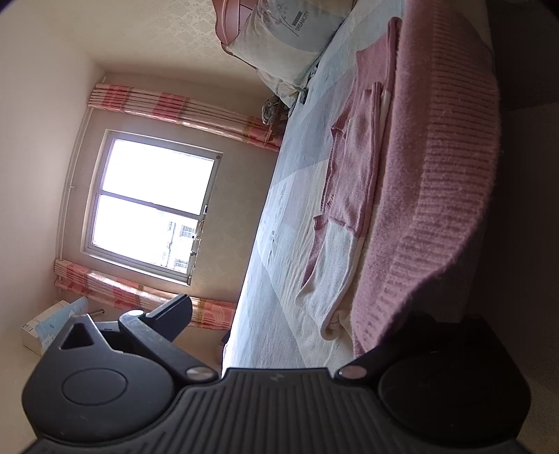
Compare the depth of the pillow at pixel <290, 31> and the surface at <226, 138>; which is closer to the camera? Use a full sentence. Comparing the pillow at pixel <290, 31> and the surface at <226, 138>, the smaller distance from the camera belongs to the pillow at pixel <290, 31>.
How far away does the sweater at pixel <335, 279> sit from the point where this was shot in m? Tell me briefly. The depth of the sweater at pixel <335, 279> is 0.35 m.
What is the depth value of the surface at <73, 242> in m? Use a full sentence. In this image, the depth of the surface at <73, 242> is roughly 2.35 m.
What's the range from the camera to the surface at <220, 130> in m? Use a full sentence. Measured from the camera, the surface at <220, 130> is 2.34 m away.
What's the distance between the sweater at pixel <335, 279> and the pillow at pixel <290, 31> in m? Use a full sentence. The vector from the sweater at pixel <335, 279> to the pillow at pixel <290, 31> has a length of 0.92 m.
What's the camera's distance to the surface at <180, 250> in m? Use a full sentence. The surface at <180, 250> appears at a camera distance of 2.66 m.
Is it the surface at <201, 397> or the surface at <182, 180> that's closer to the camera? Use a full sentence. Of the surface at <201, 397> and the surface at <182, 180>, the one in front from the camera's view is the surface at <201, 397>.
Estimate how far from the lens the surface at <312, 194> is. (in m) Use a full sentence. The surface at <312, 194> appears at a camera distance of 0.61 m.
